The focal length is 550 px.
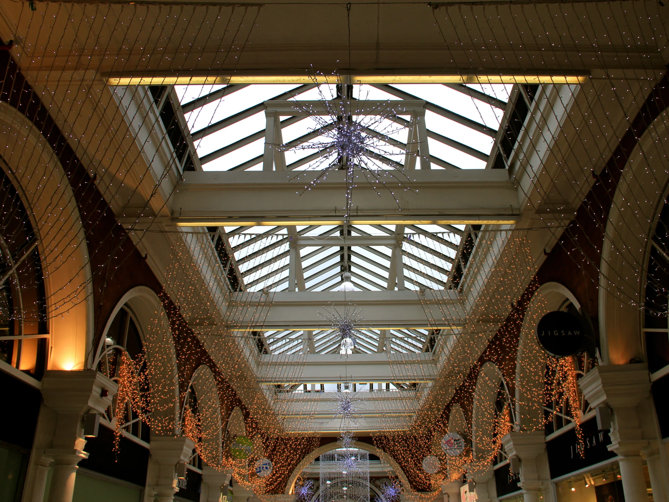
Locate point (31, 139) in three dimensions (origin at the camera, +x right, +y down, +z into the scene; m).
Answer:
(-2.80, -1.03, 5.15)

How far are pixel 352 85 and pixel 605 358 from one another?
4.21m

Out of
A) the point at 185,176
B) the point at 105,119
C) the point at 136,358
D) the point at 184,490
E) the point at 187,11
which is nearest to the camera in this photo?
the point at 187,11

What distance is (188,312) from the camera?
9621mm

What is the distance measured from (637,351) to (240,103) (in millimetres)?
5873

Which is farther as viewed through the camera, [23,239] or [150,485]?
[150,485]

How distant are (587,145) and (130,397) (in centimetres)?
773

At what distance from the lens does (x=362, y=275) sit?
554 inches

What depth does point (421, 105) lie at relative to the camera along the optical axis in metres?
7.33

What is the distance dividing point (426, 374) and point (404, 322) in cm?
441

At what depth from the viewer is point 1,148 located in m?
5.09

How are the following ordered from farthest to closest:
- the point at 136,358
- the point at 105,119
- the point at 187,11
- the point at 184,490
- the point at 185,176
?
the point at 184,490 > the point at 136,358 > the point at 185,176 > the point at 105,119 > the point at 187,11

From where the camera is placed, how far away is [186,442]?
33.4ft

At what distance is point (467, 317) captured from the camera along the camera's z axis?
9.61 metres

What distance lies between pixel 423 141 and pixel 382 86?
1.07 m

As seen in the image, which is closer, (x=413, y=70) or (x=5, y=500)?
(x=413, y=70)

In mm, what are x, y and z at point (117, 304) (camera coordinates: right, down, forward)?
(-2875, 709, 7334)

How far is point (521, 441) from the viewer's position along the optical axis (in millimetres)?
9927

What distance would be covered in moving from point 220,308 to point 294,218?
342cm

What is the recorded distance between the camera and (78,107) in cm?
525

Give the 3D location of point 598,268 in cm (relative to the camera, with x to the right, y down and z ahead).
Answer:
(306, 20, 630)

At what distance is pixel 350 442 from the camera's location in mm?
19648

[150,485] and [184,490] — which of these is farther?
[184,490]
